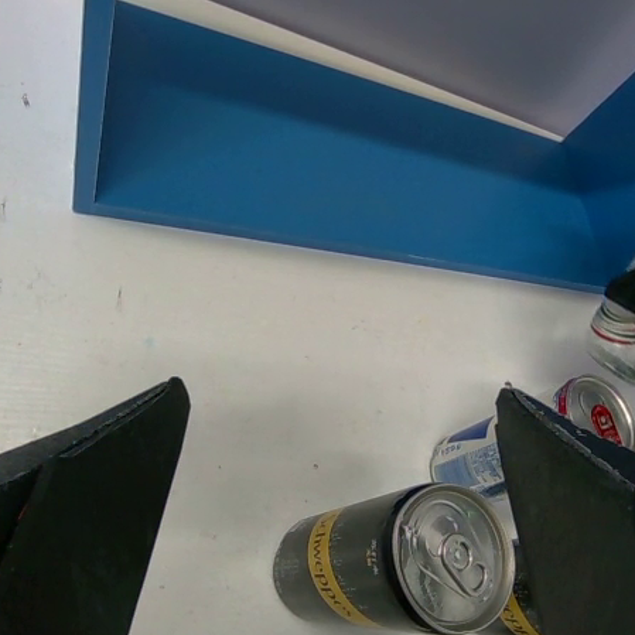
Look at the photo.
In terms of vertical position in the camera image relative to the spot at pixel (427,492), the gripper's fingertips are further up.
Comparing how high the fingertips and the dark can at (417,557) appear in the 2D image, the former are higher.
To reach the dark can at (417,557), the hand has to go right.
